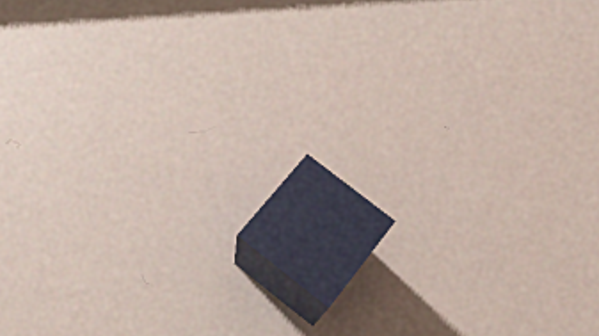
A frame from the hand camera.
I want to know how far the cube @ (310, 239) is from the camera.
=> 12.8 cm, roughly.
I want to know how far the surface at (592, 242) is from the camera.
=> 15.9 cm, roughly.
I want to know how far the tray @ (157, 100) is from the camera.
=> 16.0 cm, roughly.
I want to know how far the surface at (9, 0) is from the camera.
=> 16.6 cm, roughly.
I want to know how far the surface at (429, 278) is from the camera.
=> 15.1 cm, roughly.
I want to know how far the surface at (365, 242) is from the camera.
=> 12.9 cm, roughly.
